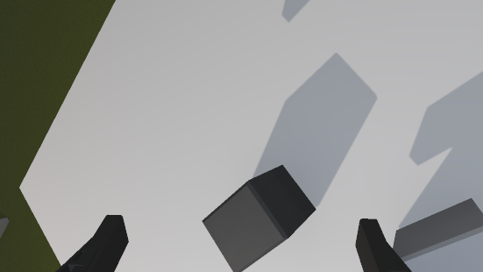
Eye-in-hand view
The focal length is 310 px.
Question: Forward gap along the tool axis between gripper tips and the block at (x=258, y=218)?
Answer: 0.7 cm

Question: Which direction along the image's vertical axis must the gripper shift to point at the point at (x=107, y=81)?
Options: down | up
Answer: up

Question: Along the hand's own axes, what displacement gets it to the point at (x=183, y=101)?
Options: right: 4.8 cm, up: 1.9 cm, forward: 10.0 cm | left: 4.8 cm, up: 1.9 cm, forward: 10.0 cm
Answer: left: 4.8 cm, up: 1.9 cm, forward: 10.0 cm

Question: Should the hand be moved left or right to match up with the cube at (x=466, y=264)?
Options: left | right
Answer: right

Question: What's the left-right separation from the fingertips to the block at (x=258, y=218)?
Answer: right: 0.8 cm

